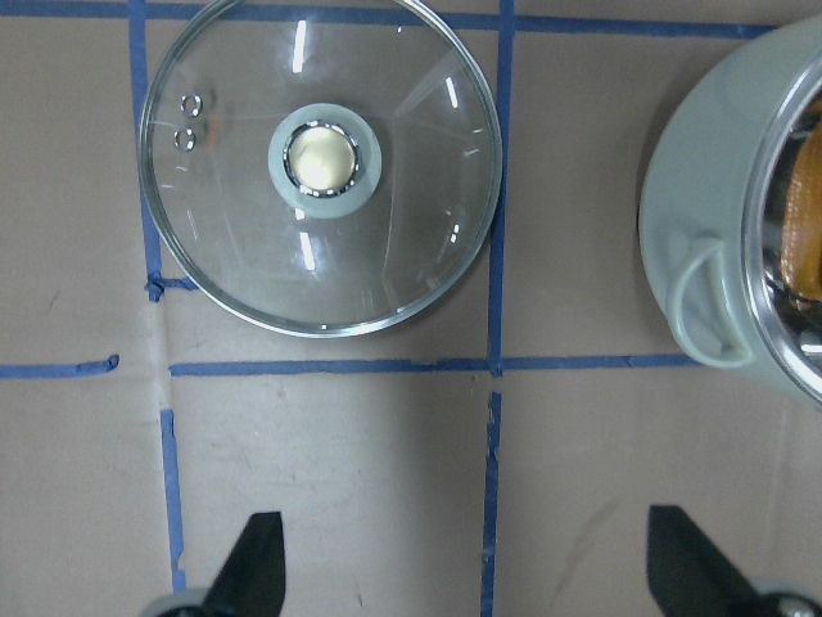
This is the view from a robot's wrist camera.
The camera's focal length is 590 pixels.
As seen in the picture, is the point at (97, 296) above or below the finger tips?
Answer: Above.
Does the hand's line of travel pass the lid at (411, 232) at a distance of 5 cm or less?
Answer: No.
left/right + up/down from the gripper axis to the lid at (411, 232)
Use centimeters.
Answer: Left: 1.5 cm / up: 8.5 cm.
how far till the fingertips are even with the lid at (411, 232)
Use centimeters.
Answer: 27.0 cm.
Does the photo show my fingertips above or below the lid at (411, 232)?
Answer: Below.
